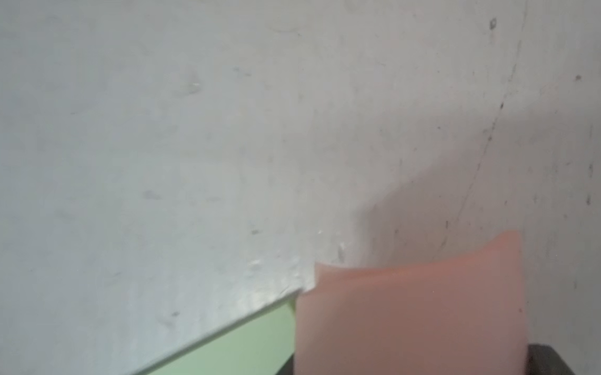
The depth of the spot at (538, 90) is 88 millimeters.
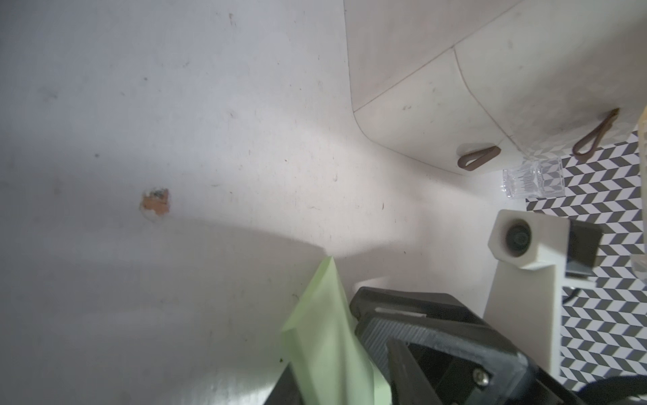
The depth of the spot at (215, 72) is 109 millimeters.
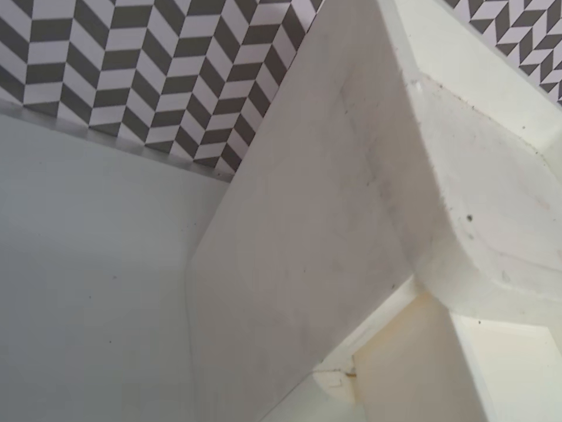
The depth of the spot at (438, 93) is 269 millimeters.
